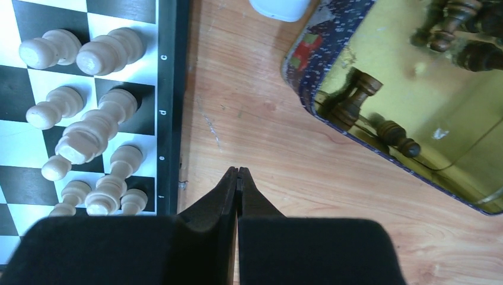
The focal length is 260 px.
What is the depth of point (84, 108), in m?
0.143
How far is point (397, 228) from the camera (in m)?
0.248
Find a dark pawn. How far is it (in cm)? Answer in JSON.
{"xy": [392, 133], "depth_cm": 17.7}
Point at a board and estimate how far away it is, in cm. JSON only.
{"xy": [152, 77], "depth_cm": 13.8}
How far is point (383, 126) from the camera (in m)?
0.184
